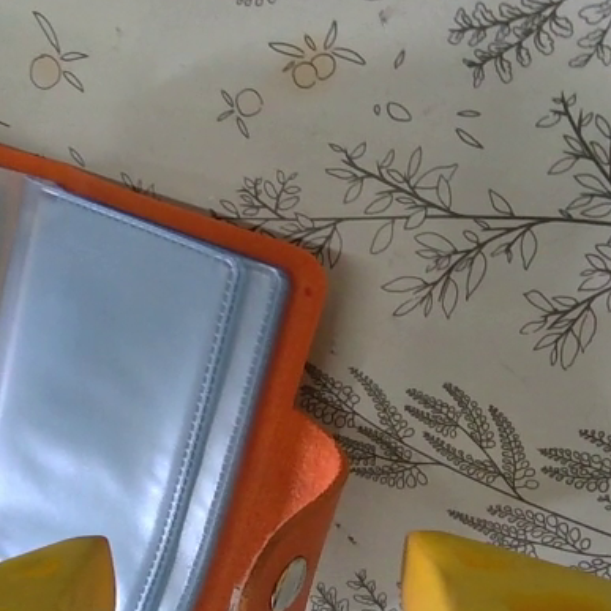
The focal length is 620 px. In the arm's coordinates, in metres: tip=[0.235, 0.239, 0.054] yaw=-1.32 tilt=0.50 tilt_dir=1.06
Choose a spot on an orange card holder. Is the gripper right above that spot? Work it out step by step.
Orange card holder: pixel (294, 471)
Spot straight below the gripper: (304, 506)
Error right in the image ≈ -0.005 m
Error up in the image ≈ 0.003 m
Image right, in the arm's axes = (cos(yaw), sin(yaw)) = (cos(-1.32), sin(-1.32)) = (0.248, -0.969)
Image up, in the arm's axes = (-sin(yaw), cos(yaw)) = (0.969, 0.248)
Move = error right × image right + error up × image up = -0.005 × (0.248, -0.969) + 0.003 × (0.969, 0.248) = (0.002, 0.006) m
Goal = tip + move = (0.235, 0.239) + (0.002, 0.006) = (0.237, 0.245) m
Distance to move = √(0.002² + 0.006²) = 0.006 m
Lined up (within 0.02 m)? 0.006 < 0.02, so yes
